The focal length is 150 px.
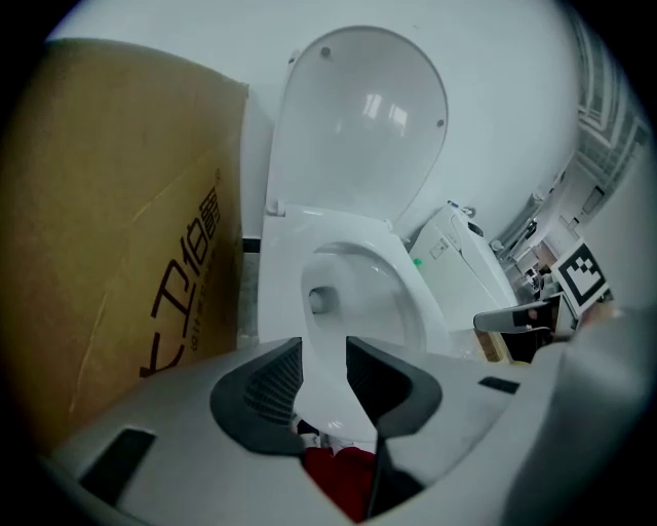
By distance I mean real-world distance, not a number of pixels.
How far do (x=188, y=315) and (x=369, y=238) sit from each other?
366mm

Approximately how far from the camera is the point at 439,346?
0.792 ft

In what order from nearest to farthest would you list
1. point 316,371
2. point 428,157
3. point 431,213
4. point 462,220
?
point 316,371, point 428,157, point 462,220, point 431,213

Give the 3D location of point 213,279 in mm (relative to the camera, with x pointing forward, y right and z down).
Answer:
(265, -223, 32)

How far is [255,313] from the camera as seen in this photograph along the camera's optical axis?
548mm

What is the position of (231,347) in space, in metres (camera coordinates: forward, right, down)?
(0.376, -0.276, 0.244)

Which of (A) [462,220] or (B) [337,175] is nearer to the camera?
(B) [337,175]

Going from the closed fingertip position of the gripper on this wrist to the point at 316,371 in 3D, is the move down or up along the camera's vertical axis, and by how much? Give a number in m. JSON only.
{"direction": "down", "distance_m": 0.074}

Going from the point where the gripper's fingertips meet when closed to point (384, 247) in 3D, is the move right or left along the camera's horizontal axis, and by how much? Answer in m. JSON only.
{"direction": "right", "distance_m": 0.131}

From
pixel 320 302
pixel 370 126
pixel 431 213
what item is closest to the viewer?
pixel 370 126

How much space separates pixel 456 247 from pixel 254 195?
0.893m

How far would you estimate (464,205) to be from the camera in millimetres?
779

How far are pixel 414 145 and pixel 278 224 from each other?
33.7cm

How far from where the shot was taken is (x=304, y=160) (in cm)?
25.4

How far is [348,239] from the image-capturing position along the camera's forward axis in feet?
1.078

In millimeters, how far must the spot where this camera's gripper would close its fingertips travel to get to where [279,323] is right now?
101

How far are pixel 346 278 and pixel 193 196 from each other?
40.8 cm

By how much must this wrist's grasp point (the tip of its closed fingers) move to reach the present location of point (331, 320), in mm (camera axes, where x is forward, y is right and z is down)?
(336, 4, 115)

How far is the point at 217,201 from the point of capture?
10.34 inches

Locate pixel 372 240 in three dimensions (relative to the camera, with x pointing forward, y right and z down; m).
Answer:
(0.356, 0.106, -0.053)

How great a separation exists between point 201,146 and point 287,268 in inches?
8.98

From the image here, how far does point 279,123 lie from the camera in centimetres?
19.5

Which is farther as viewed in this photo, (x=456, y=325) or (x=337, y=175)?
(x=456, y=325)

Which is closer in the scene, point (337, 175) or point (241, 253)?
point (337, 175)

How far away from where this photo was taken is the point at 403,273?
335 millimetres

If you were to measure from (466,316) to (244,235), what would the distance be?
1.097m

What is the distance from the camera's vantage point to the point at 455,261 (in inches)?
23.95
